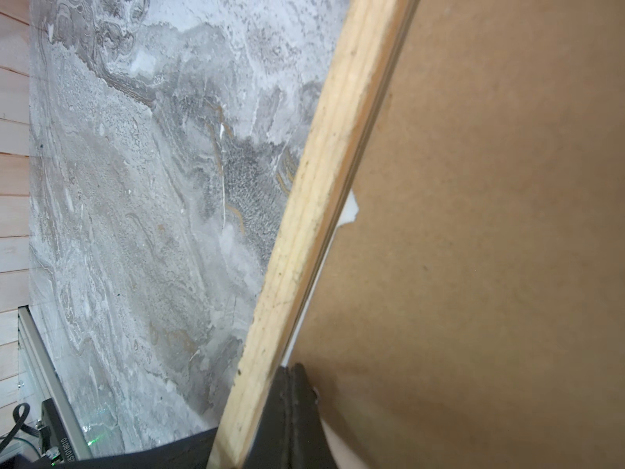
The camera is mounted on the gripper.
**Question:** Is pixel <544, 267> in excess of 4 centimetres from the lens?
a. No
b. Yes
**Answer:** b

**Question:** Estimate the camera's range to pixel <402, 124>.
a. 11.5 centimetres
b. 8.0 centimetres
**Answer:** b

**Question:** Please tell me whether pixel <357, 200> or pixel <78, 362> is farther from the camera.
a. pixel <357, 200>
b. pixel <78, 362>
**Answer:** b

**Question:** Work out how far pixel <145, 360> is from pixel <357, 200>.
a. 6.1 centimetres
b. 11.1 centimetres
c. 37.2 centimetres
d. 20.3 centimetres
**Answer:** d

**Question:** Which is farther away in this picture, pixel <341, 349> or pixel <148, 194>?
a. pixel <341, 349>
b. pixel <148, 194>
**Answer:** b

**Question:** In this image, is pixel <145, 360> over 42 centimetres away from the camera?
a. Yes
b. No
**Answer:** b

